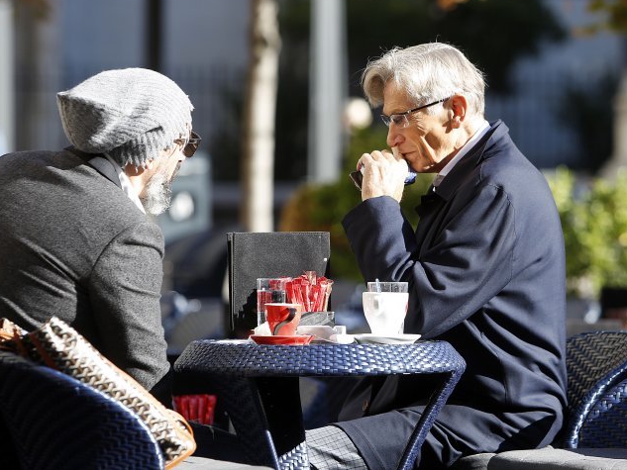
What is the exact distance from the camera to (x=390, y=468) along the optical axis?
7.33 meters

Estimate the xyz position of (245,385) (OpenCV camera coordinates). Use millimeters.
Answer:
(-176, 388, 7170)

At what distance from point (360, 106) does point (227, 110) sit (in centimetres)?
2324

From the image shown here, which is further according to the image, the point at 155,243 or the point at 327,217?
the point at 327,217

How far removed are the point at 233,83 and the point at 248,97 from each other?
77.7 feet

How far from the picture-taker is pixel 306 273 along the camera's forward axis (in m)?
7.52

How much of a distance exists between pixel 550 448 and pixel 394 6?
141ft

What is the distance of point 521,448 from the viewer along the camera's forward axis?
24.9ft

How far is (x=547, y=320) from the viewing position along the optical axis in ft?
25.1

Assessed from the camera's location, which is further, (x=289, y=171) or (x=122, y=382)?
(x=289, y=171)

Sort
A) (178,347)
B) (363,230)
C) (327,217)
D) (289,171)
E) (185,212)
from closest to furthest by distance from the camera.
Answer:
(363,230) → (178,347) → (327,217) → (185,212) → (289,171)

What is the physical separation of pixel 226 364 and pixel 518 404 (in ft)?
4.24

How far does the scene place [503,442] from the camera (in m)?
7.52

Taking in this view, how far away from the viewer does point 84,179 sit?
6720mm

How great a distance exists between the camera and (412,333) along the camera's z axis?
7338 mm

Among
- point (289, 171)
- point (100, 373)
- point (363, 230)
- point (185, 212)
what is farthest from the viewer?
point (289, 171)

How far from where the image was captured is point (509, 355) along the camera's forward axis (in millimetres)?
7523

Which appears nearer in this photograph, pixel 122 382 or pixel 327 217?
pixel 122 382

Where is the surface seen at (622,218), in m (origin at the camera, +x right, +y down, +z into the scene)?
(2.07, -0.11, 18.64)

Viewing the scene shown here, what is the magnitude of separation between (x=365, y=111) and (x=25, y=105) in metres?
19.3

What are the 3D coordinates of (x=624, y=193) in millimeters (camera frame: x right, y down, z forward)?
(2101, -281, 18779)

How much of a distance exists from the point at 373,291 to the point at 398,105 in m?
1.05

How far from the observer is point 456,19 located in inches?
2001
